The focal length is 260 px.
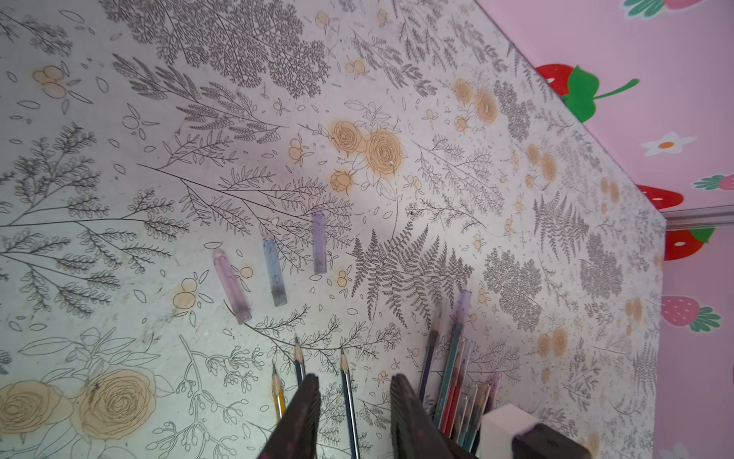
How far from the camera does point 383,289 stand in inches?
9.35

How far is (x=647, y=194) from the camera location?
1.800 ft

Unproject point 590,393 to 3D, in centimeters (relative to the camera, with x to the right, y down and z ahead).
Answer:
(35.4, 22.1, 38.8)

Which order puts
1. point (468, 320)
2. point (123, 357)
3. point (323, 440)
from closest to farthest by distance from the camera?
point (123, 357) < point (323, 440) < point (468, 320)

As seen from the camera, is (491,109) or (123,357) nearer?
(123,357)

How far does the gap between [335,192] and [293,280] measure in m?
0.08

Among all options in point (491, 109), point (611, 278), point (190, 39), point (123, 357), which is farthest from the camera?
point (611, 278)

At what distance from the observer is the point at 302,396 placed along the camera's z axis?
79 mm

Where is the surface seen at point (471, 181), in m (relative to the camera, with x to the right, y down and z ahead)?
(0.132, -0.061, 0.296)

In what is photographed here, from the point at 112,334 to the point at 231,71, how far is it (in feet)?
0.60

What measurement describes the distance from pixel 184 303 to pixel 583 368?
0.52 m

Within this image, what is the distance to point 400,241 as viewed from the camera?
0.814 ft

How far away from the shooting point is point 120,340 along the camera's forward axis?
0.509 ft

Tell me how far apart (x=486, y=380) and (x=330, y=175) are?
0.893ft

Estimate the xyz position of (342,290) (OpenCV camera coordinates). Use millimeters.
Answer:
(-13, 42, 220)

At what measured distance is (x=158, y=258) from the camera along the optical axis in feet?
0.54

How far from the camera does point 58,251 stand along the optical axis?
0.477ft

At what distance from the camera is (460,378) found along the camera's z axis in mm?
271

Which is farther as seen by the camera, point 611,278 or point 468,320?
point 611,278

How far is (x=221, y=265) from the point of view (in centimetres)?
17.7

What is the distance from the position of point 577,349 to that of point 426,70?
421 mm

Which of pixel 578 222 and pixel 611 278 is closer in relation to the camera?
pixel 578 222

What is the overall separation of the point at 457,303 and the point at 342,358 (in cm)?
13.9
